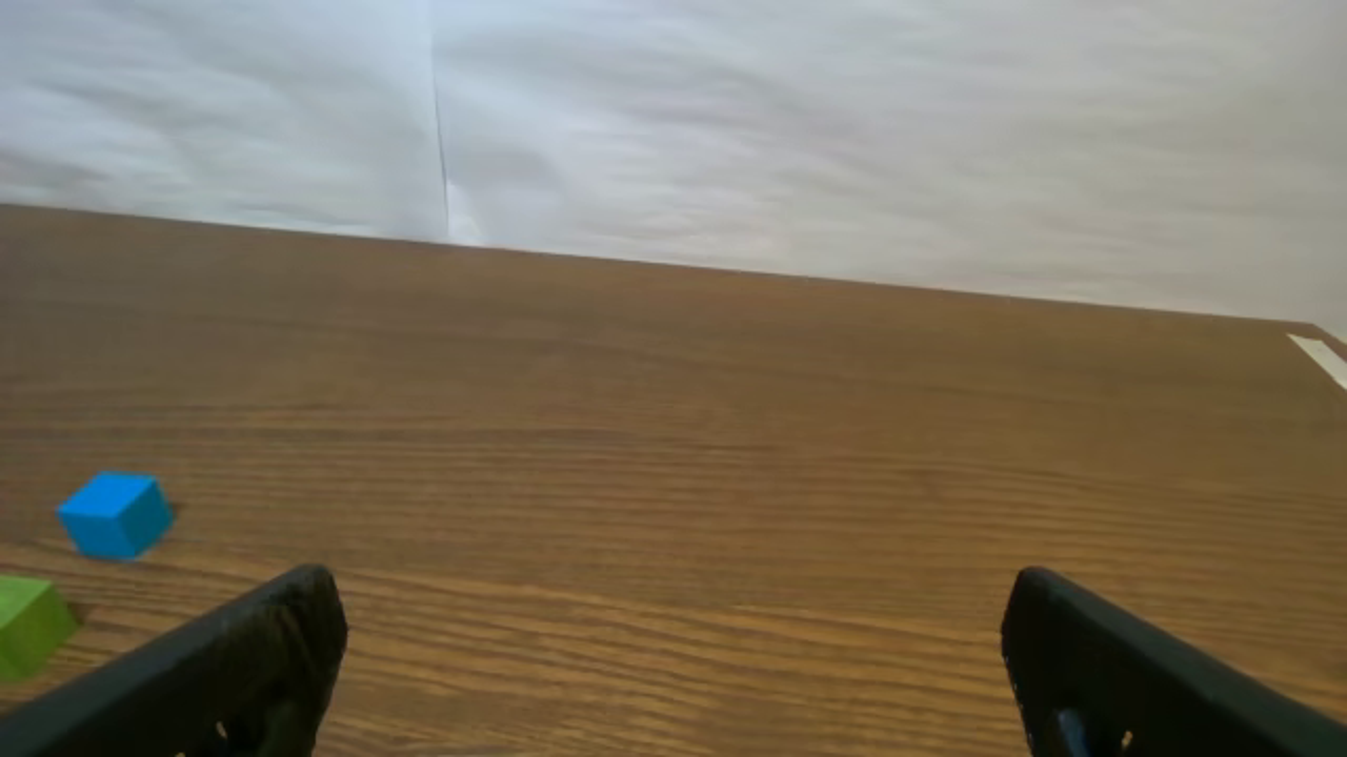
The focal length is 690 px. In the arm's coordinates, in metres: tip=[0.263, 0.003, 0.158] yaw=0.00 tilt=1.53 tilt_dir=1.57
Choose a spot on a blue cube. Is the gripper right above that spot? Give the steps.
Blue cube: at (112, 516)
Where the gripper would land: below the picture
Offset right in the picture ~ -0.236 m
Offset up in the picture ~ 0.150 m
Picture right, in the arm's axes = (cos(yaw), sin(yaw)) = (cos(0.00), sin(0.00)) = (1.000, 0.000)
Picture up, in the arm's axes = (-sin(yaw), cos(yaw)) = (0.000, 1.000)
Move = offset right * picture right + offset up * picture up = -0.236 * (1.000, 0.000) + 0.150 * (0.000, 1.000) = (-0.236, 0.150) m
Target = tip + move = (0.263, 0.003) + (-0.236, 0.150) = (0.027, 0.153) m
Length of the move = sqrt((-0.236)**2 + 0.150**2) = 0.280 m
Lined up (within 0.02 m)? 0.280 >= 0.02, so no
